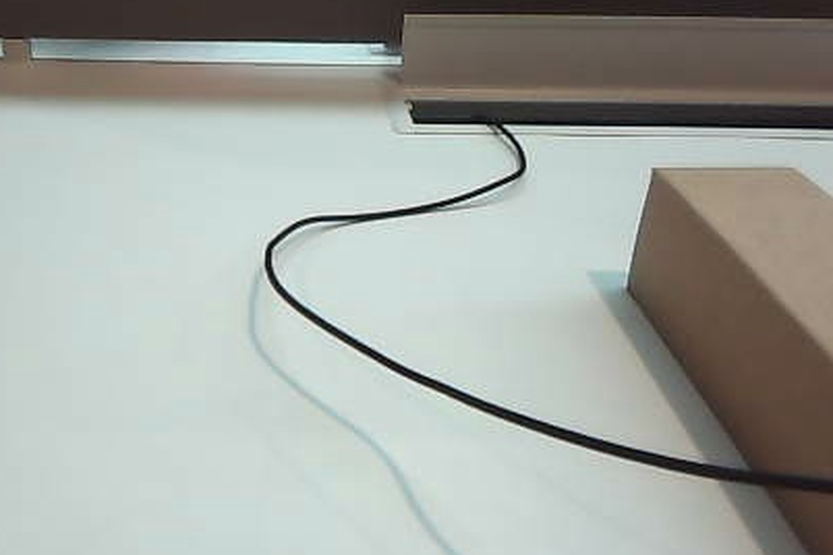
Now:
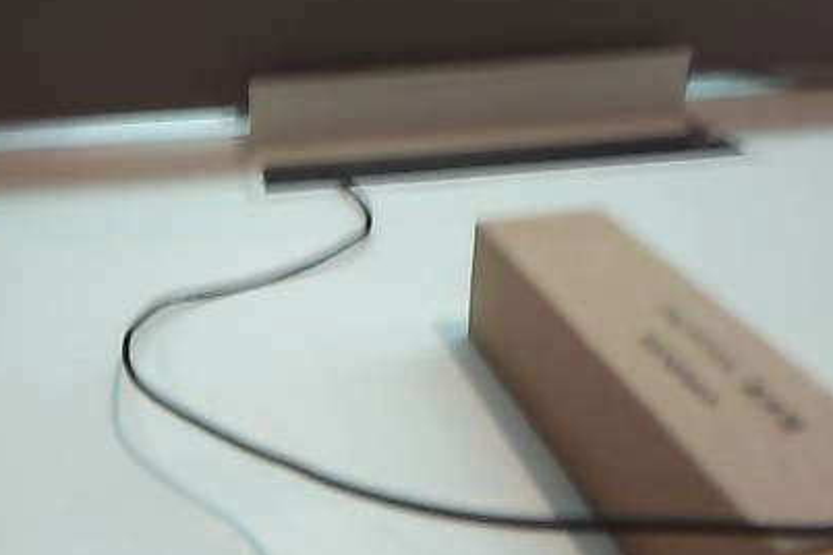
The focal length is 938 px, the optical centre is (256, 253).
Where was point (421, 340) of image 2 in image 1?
[575, 288]
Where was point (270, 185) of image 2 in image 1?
[418, 120]
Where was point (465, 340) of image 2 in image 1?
[624, 292]
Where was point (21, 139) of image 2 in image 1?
[168, 52]
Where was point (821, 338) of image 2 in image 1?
out of view
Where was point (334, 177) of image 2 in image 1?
[484, 121]
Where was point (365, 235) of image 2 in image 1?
[519, 174]
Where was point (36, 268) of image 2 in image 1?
[179, 175]
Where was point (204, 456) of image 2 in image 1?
[341, 372]
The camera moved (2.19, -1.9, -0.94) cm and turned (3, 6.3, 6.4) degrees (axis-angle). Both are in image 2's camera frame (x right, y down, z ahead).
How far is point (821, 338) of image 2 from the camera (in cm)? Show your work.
Match in image 1: out of view, so can't triangulate
Depth by eye: about 48.5 cm
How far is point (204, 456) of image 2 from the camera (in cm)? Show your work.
Match in image 1: (341, 372)
Lens distortion: small
With the camera's turn undone = (341, 372) rotated by (-3, -6.3, -6.4) degrees = (254, 417)
Disparity in x = 254 - 204 = 50 px
Pixels from centre = 254 - 256 = -2 px
Depth = (focal length * move right - pixels from centre * move ahead) / disparity = (938 * 2.19 - (-2) * (-0.94)) / 50 = (2054.22 - 1.88) / 50 = 2052.34 / 50 = 41.0 cm
